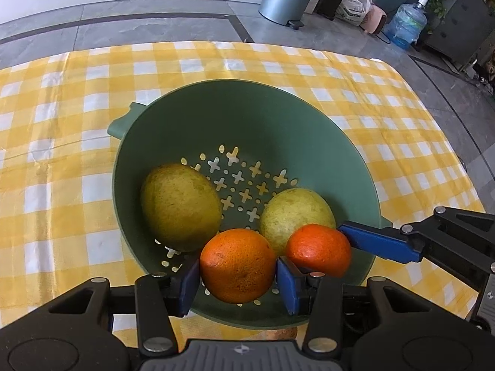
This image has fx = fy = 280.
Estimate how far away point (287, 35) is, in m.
1.284
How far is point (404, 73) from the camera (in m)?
1.581
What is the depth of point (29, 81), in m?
0.262
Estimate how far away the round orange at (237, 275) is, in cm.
14.9
